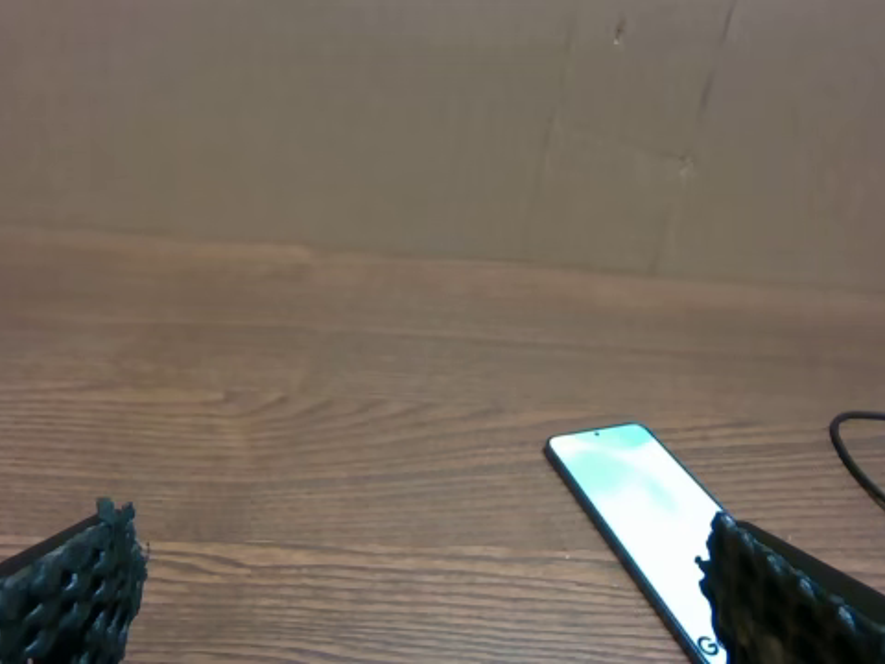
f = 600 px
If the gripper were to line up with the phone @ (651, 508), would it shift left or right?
Right
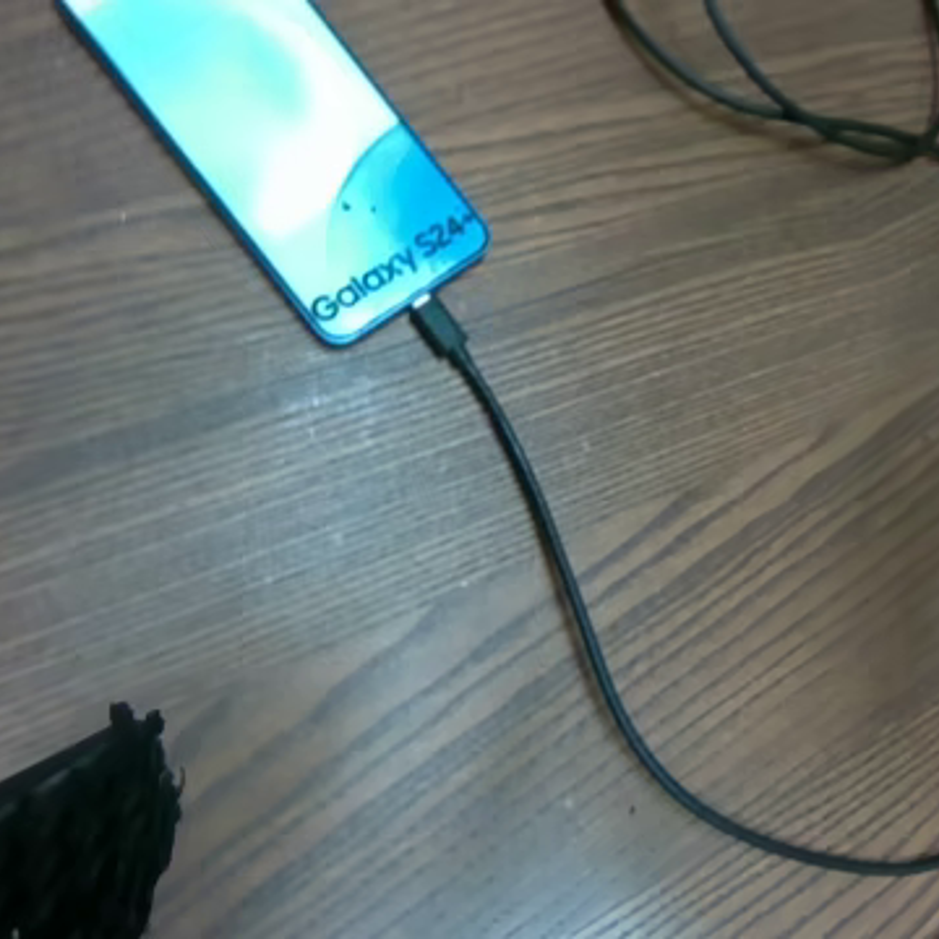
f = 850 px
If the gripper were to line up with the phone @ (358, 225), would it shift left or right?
Left
